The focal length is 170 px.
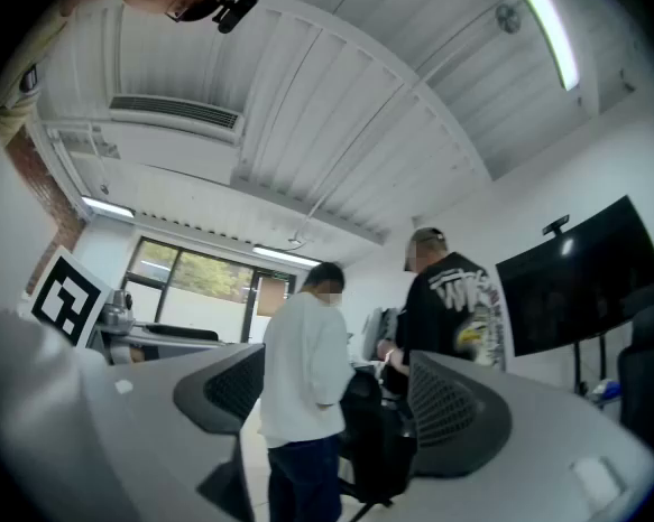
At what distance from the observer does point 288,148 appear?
1.898 metres

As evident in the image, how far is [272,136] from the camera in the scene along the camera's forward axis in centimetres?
175.5

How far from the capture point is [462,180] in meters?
1.826

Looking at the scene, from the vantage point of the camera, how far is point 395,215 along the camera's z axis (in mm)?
2692

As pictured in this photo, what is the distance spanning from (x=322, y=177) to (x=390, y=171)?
94.5 centimetres

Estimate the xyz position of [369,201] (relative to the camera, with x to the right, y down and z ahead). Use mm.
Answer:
(664, -948, 2522)

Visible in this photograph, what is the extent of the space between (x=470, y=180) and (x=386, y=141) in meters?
1.354

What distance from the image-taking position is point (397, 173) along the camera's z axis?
78.28 inches

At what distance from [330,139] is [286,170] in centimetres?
78.9

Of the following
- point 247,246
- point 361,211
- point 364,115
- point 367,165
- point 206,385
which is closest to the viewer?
point 206,385

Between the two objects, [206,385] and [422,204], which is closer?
[206,385]

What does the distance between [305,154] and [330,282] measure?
6.385 ft

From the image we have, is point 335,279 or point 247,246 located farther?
point 247,246

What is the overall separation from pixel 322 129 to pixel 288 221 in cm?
170.8

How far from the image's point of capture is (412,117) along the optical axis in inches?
52.10

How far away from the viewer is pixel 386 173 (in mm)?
2019

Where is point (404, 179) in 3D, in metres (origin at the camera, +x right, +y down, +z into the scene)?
(1.054, -1.126, 2.060)

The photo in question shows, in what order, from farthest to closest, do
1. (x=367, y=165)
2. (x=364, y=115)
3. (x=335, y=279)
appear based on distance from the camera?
(x=367, y=165) → (x=364, y=115) → (x=335, y=279)

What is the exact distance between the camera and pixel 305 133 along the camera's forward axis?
1.703 metres

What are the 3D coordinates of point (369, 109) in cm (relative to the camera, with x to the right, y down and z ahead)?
(41.4, -155.8, 135.0)

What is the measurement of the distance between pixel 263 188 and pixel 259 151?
0.663 metres

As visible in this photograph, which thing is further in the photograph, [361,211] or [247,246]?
[247,246]

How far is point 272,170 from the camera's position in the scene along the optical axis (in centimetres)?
222.8
